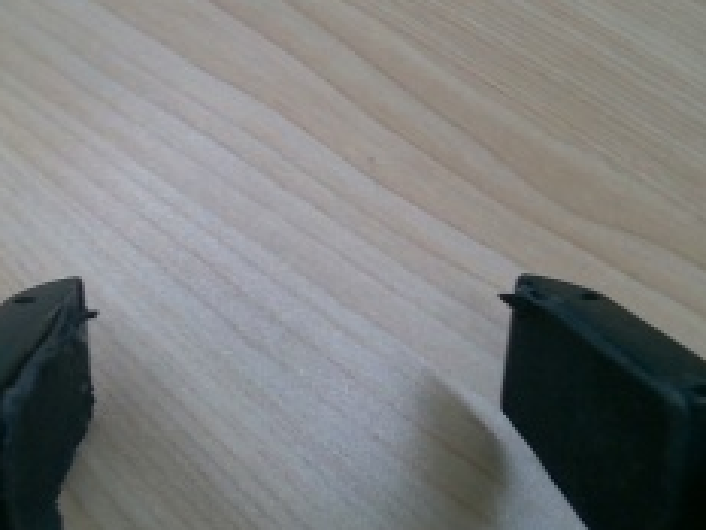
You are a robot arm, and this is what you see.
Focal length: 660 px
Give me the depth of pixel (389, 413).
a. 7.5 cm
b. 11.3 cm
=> b
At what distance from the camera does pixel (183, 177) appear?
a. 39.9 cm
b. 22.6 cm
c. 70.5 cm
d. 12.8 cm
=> d
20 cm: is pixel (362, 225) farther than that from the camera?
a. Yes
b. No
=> b
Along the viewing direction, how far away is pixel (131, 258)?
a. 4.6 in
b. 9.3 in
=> a
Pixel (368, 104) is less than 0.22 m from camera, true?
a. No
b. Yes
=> b
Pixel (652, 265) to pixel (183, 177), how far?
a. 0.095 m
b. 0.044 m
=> a
